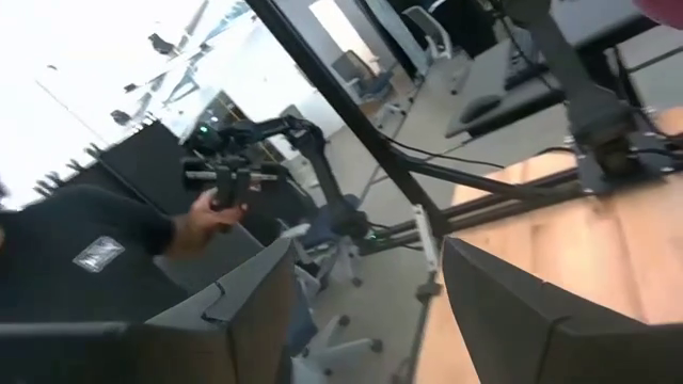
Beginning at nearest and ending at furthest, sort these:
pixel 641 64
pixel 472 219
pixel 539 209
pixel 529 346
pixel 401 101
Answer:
pixel 529 346, pixel 539 209, pixel 472 219, pixel 641 64, pixel 401 101

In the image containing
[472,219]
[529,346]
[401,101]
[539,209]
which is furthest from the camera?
[401,101]

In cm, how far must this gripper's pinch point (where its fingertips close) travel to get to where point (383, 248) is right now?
89.0

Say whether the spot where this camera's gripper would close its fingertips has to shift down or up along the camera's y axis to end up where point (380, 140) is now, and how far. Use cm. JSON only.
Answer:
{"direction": "up", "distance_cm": 13.5}

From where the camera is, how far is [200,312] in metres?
0.06

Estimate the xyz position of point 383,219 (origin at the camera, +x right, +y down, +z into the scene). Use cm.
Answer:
(38.9, 21.1, 299.3)

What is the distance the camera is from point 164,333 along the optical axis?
38mm

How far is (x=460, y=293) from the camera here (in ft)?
0.31

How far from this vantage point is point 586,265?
0.55m

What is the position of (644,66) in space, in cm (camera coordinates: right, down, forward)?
(189.7, -79.6, 212.5)

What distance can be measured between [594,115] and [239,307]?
2.162ft

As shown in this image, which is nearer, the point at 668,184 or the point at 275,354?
the point at 275,354

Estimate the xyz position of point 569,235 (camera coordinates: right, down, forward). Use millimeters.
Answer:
(408, 71, 605)

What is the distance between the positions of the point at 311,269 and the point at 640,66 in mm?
2572

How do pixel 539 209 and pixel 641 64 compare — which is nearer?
pixel 539 209

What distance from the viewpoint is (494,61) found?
127.0 centimetres

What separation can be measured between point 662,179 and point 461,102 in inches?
26.67

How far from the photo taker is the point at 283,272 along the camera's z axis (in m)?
0.09

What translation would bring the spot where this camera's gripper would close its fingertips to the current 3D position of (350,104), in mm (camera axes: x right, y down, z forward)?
(14, -206, 605)

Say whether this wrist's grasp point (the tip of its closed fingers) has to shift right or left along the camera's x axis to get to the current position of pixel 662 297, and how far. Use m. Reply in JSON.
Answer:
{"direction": "right", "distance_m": 0.411}

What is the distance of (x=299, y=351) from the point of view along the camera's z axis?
158.4 cm

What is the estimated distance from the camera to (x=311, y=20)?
5.04 m

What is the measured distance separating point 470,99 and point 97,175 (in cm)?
212.6

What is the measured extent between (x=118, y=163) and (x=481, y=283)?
99.15 inches

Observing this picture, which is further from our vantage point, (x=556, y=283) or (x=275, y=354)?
(x=556, y=283)

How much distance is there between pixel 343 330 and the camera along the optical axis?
2184mm

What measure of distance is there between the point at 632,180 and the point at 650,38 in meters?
2.52
